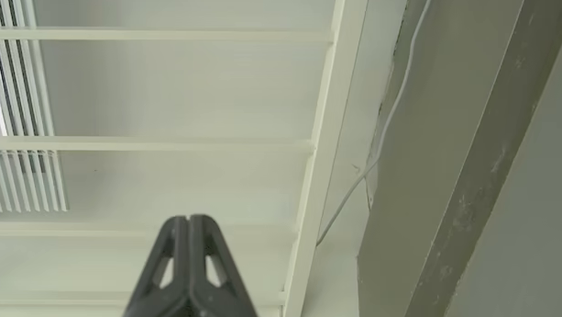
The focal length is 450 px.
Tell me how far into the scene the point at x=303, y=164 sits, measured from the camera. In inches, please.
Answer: 45.3 inches
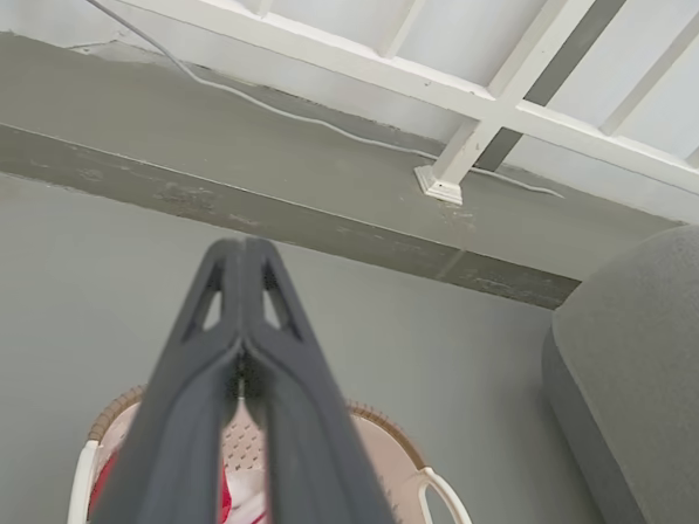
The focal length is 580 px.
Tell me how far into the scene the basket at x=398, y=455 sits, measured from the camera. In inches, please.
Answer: 19.4 inches
